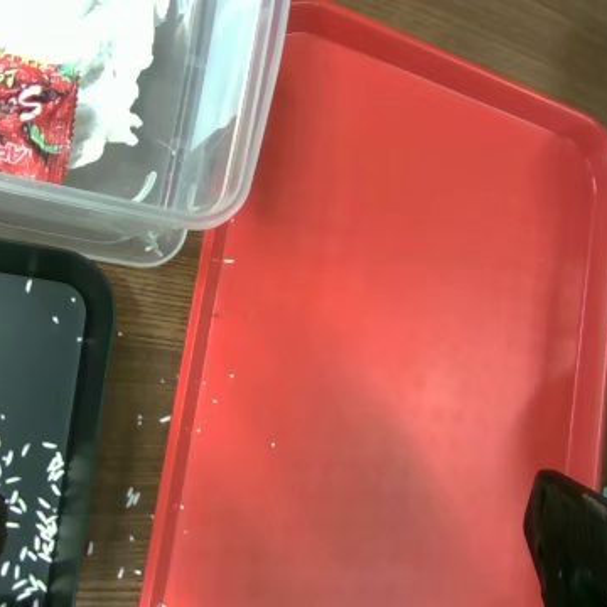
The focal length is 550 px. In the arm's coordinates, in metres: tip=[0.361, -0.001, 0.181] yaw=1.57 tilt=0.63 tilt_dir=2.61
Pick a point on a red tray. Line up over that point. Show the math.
Red tray: pixel (397, 359)
Spot straight below the gripper: (131, 399)
Error right in the picture: about 0.156 m
Error up in the picture: about 0.020 m
Picture right, in the arm's axes = (cos(yaw), sin(yaw)) = (cos(1.57), sin(1.57)) = (0.001, 1.000)
Picture up, in the arm's axes = (-sin(yaw), cos(yaw)) = (-1.000, 0.001)
Move = error right * picture right + error up * picture up = 0.156 * (0.001, 1.000) + 0.020 * (-1.000, 0.001) = (-0.020, 0.156) m
New position = tip + move = (0.361, -0.001) + (-0.020, 0.156) = (0.341, 0.155) m
Length of the move = sqrt((-0.020)^2 + 0.156^2) = 0.157 m
Lined up before moving (within 0.02 m)? 0.157 >= 0.02, so no
